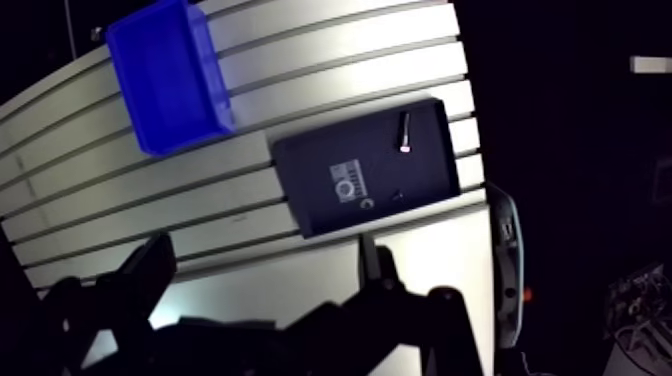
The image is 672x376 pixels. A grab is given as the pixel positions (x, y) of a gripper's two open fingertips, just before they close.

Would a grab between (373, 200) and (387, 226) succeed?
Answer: Yes

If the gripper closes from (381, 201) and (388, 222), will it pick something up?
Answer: Yes

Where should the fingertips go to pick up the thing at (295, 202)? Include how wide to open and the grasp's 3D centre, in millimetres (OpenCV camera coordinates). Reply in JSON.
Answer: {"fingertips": [[354, 109], [360, 132]], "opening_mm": 28, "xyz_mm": [30, -93, 455]}

